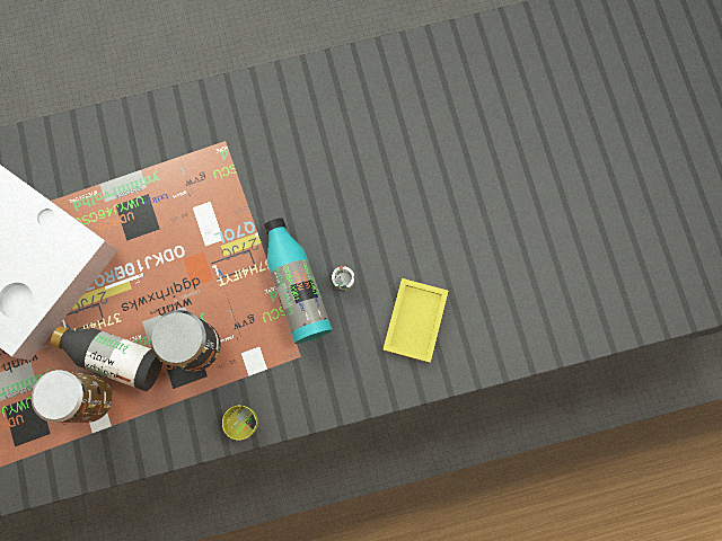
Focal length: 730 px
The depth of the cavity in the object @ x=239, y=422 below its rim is 2.5 cm.
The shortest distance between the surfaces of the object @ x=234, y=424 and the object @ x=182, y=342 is 7.0 cm.
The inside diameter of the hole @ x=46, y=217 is 2.6 cm.
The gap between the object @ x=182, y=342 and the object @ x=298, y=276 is 10.1 cm.
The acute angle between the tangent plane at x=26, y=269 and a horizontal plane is 0°.
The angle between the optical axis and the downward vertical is 12°.
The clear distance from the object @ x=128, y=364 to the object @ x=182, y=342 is 0.6 cm.
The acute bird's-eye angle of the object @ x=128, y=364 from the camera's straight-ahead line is 70°.
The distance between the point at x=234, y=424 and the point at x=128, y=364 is 17.0 cm.
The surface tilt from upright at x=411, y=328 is 90°.
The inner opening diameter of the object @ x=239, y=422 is 4.5 cm.
